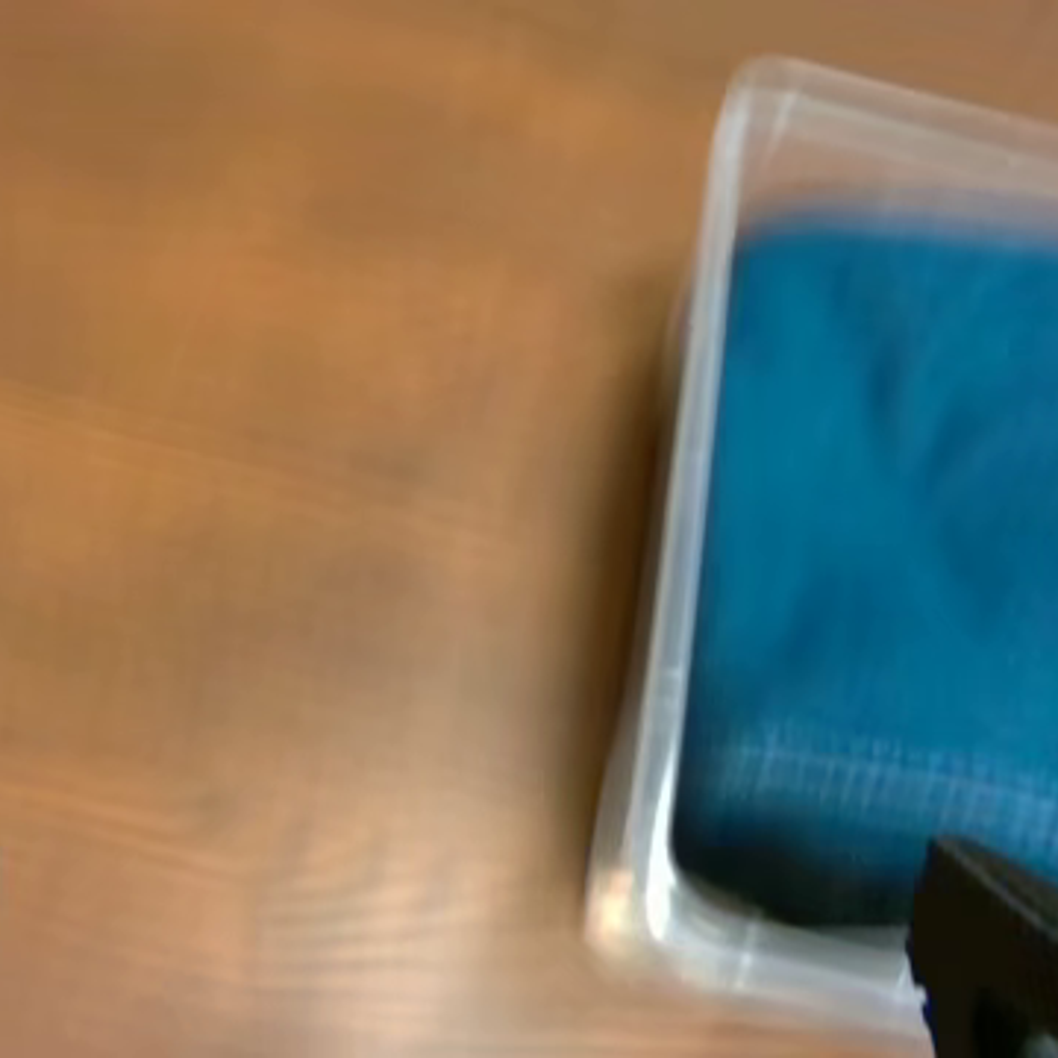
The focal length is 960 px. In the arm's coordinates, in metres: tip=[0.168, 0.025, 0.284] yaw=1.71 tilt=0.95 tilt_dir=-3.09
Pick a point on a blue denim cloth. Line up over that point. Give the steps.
Blue denim cloth: pixel (988, 671)
Going straight down, the gripper lands at: (335, 994)
Offset right in the picture ≈ 0.209 m
Offset up in the picture ≈ 0.097 m
Picture right, in the arm's axes = (cos(yaw), sin(yaw)) = (cos(1.71), sin(1.71)) = (-0.139, 0.990)
Picture up, in the arm's axes = (-sin(yaw), cos(yaw)) = (-0.990, -0.139)
Move = offset right * picture right + offset up * picture up = 0.209 * (-0.139, 0.990) + 0.097 * (-0.990, -0.139) = (-0.125, 0.193) m
Goal = tip + move = (0.168, 0.025) + (-0.125, 0.193) = (0.043, 0.218) m
Length of the move = sqrt((-0.125)^2 + 0.193^2) = 0.230 m
Lined up before the move (within 0.02 m)? 0.230 >= 0.02, so no
